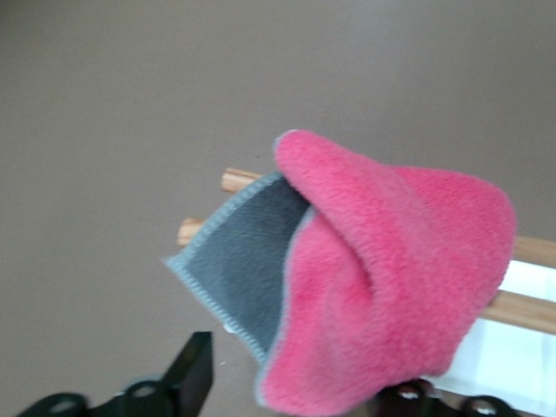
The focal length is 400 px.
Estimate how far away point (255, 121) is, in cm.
35.4
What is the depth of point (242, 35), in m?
0.390
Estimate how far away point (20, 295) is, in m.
0.303
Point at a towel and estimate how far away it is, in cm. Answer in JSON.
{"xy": [352, 267], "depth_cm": 13.2}
